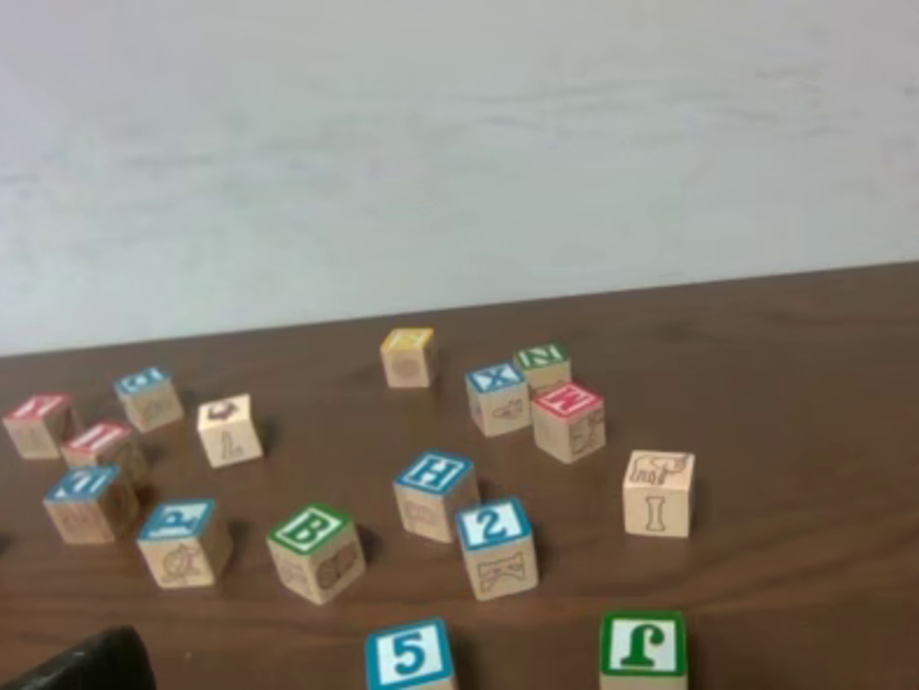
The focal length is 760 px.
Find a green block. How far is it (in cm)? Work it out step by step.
Pixel: (642, 637)
Edge pixels: (600, 643), (684, 643)
Apparent size = 684 - 600 = 84 px
Actual size: about 3.0 cm
Distance from the camera = focal length * actual size / apparent size = 760 * 3.0 / 84 = 27.1 cm
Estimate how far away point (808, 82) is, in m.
0.545
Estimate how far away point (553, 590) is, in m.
0.339
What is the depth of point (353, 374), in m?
0.542
